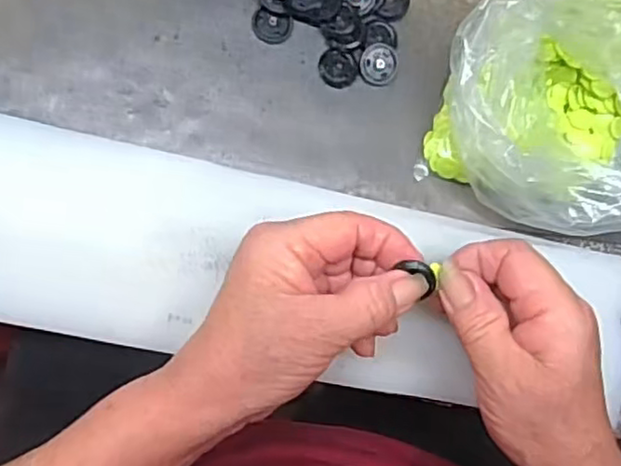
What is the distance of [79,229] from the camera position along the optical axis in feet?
1.046

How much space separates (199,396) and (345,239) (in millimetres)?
85

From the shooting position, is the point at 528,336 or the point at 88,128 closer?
the point at 528,336

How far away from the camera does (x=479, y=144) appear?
1.005ft

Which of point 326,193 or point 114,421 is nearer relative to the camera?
point 114,421

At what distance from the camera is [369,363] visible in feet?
1.074

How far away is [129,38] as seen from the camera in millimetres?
337

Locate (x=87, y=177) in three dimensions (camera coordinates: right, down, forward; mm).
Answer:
(-104, -25, 323)

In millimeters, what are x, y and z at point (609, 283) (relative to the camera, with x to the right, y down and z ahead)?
(161, 28, 345)

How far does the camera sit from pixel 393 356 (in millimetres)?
331

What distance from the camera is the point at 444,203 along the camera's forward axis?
1.143ft

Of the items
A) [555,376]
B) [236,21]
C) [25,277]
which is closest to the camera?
[555,376]

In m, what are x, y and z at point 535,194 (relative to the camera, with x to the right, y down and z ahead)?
(0.111, -0.018, 0.320)

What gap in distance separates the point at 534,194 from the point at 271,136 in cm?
13.4

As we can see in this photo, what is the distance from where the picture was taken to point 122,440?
25.5cm

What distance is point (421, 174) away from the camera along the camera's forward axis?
0.348 metres

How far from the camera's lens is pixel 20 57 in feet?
1.080

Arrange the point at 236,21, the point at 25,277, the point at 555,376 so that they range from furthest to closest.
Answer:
the point at 236,21 → the point at 25,277 → the point at 555,376

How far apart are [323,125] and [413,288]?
0.109 metres

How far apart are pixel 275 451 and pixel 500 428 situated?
0.127 metres

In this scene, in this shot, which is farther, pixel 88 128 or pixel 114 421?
pixel 88 128

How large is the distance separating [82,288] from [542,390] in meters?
0.210

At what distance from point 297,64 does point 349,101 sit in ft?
0.106
